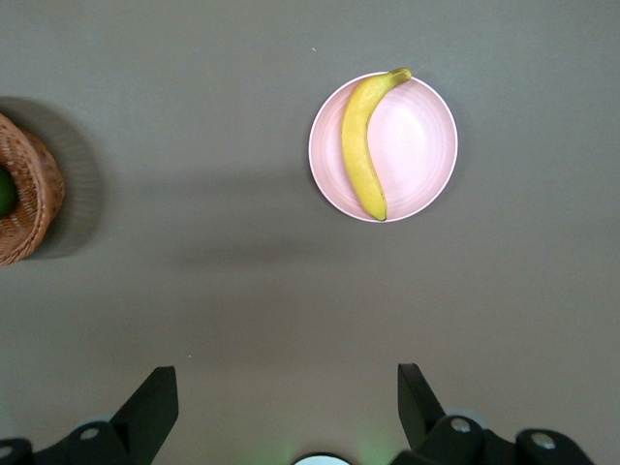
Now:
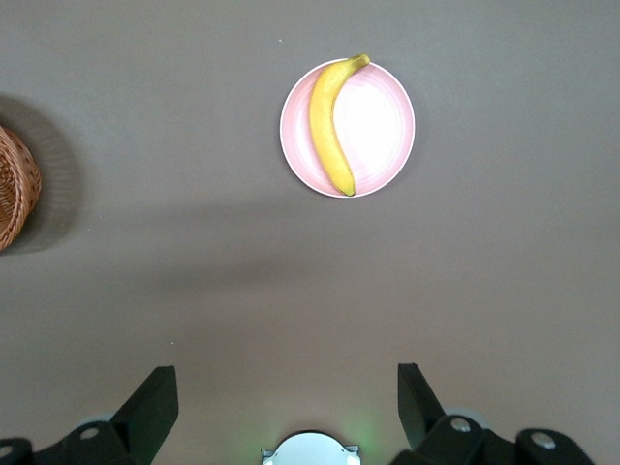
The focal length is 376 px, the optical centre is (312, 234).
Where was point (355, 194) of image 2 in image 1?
[386, 218]
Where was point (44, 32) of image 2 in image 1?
[70, 36]
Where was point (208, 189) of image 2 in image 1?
[231, 204]
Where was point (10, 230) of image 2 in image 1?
[32, 239]
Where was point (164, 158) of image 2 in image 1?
[187, 170]
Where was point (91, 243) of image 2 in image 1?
[112, 252]
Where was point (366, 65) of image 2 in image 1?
[407, 80]
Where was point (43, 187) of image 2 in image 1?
[66, 194]
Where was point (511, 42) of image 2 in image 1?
[575, 55]
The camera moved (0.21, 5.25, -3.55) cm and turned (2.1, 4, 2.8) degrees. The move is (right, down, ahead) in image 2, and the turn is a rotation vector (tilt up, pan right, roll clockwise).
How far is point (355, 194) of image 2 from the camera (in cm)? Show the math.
Same point in image 1: (386, 218)
Lens distortion: small
Corrected for the turn = (386, 218) rotated by (-2.1, -4, -2.8) degrees = (358, 229)
Shift in y = 229 − 194 = 35 px
Pixels from centre = 229 − 234 = -5 px
Depth = (focal length × move down − pixels from centre × move ahead) / shift = (376 × 5.25 − (-5) × (-3.55)) / 35 = (1974 − 17.75) / 35 = 1956.25 / 35 = 55.9 cm
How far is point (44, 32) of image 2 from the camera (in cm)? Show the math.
Same point in image 1: (70, 36)
Lens distortion: small
Corrected for the turn = (70, 36) rotated by (-2.1, -4, -2.8) degrees = (26, 57)
Shift in y = 57 − 32 = 25 px
Pixels from centre = 57 − 234 = -177 px
Depth = (focal length × move down − pixels from centre × move ahead) / shift = (376 × 5.25 − (-177) × (-3.55)) / 25 = (1974 − 628.35) / 25 = 1345.65 / 25 = 53.8 cm
